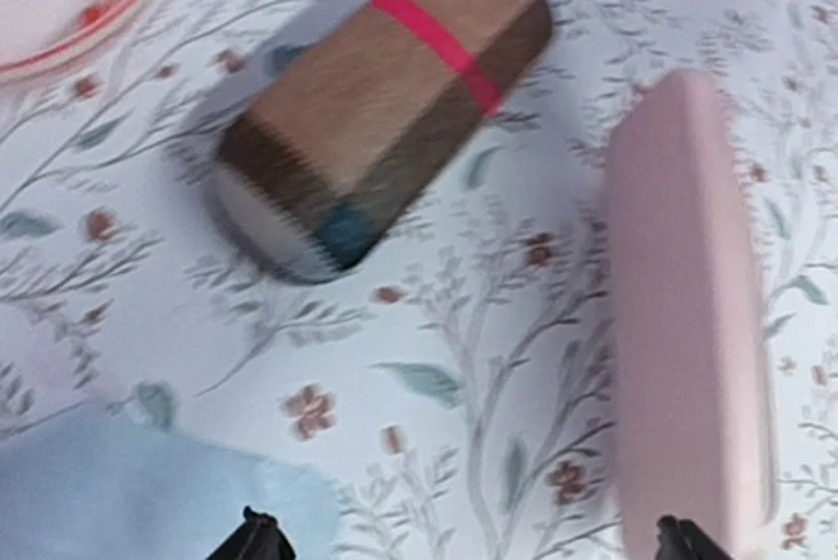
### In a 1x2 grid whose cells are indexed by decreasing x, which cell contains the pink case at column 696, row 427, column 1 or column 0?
Column 0

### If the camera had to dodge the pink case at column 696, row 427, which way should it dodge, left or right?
Left

